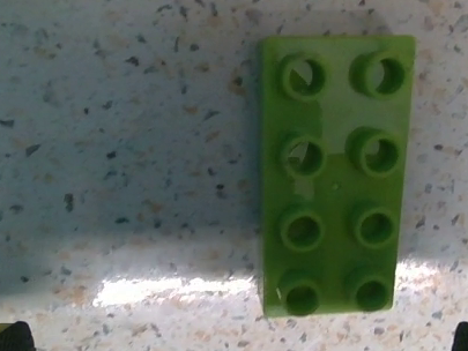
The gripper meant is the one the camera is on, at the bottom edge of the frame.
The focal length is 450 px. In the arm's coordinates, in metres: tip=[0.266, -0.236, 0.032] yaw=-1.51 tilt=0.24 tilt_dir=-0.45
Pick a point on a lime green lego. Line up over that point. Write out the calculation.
Lime green lego: pixel (335, 176)
Going straight down, the gripper lands at: (233, 296)
Error right in the picture ≈ 0.021 m
Error up in the picture ≈ 0.034 m
Picture right, in the arm's axes = (cos(yaw), sin(yaw)) = (cos(-1.51), sin(-1.51)) = (0.061, -0.998)
Picture up, in the arm's axes = (-sin(yaw), cos(yaw)) = (0.998, 0.061)
Move = error right × picture right + error up × picture up = 0.021 × (0.061, -0.998) + 0.034 × (0.998, 0.061) = (0.035, -0.019) m
Goal = tip + move = (0.266, -0.236) + (0.035, -0.019) = (0.301, -0.255) m
Length of the move = √(0.035² + (-0.019)²) = 0.040 m
Lined up to begin with (within 0.02 m)? 0.040 ≥ 0.02, so no
